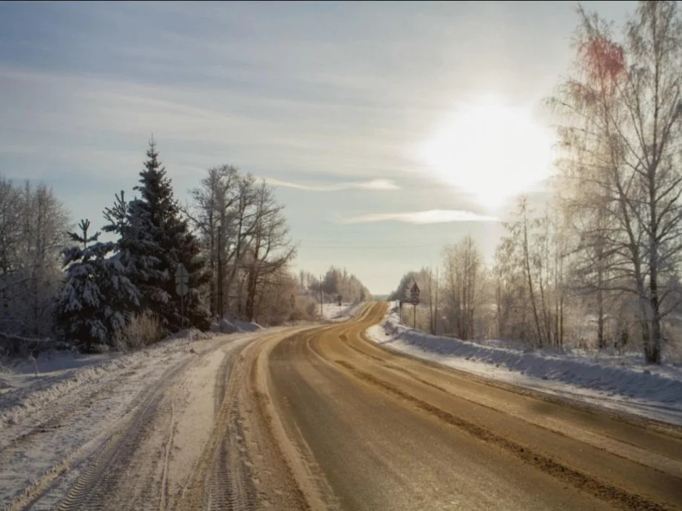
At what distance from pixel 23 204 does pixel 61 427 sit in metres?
40.6

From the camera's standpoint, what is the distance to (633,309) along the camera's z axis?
1602 cm

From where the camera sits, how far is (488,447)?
6905mm

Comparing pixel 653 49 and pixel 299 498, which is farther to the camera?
pixel 653 49

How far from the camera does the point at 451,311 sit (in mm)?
59043

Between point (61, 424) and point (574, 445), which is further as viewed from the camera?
point (61, 424)

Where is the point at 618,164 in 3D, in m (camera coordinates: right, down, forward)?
(9.03, -2.94, 17.13)

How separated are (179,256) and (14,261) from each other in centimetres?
1635

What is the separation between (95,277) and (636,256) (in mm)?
23227

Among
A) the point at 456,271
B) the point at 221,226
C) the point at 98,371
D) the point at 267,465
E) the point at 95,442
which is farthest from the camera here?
the point at 456,271

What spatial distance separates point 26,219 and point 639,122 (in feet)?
143

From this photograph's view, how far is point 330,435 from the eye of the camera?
25.3 feet

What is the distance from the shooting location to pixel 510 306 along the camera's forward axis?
40101mm

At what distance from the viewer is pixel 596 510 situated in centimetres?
480

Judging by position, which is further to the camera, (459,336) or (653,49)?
(459,336)

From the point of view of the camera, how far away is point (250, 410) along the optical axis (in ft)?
31.7

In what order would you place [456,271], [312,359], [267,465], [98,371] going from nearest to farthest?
1. [267,465]
2. [98,371]
3. [312,359]
4. [456,271]

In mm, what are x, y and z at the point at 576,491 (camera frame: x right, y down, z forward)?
(2354, 2365, 5281)

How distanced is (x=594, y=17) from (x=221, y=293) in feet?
111

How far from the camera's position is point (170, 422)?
8.55 m

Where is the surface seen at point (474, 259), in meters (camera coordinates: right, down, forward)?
(13.77, 0.44, 54.35)

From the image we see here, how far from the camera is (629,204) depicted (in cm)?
1642

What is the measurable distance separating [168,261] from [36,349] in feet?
27.9
